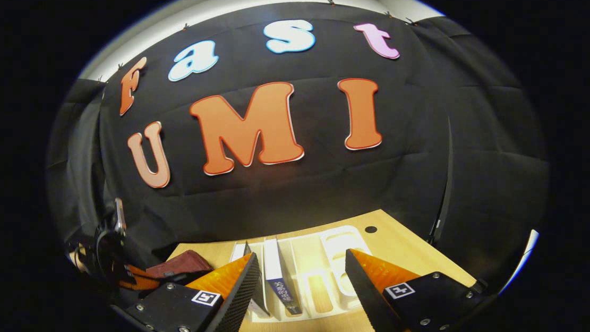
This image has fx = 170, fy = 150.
Operator: How far is the surface at (x=205, y=119) from me, looking through this camera?
Robot: The surface at (x=205, y=119) lies at roughly 0.526 meters from the camera.
Operator: what depth is the surface at (x=198, y=294) at
Robot: The camera sees the surface at (x=198, y=294) at a depth of 0.057 meters.
Operator: Quick one: depth of the surface at (x=366, y=130)?
Robot: The surface at (x=366, y=130) is at a depth of 0.622 meters.
Operator: How far is the surface at (x=425, y=177) to the surface at (x=341, y=220)?
Robot: The actual distance between the surface at (x=425, y=177) and the surface at (x=341, y=220) is close to 0.545 meters.
Operator: Tell me the distance between the camera and the surface at (x=309, y=188).
Robot: The surface at (x=309, y=188) sits 0.675 meters from the camera.
Operator: Estimate how far the surface at (x=350, y=177) lies from the surface at (x=198, y=294) in the physical scene.
Robot: Between the surface at (x=198, y=294) and the surface at (x=350, y=177), the distance is 0.692 meters.
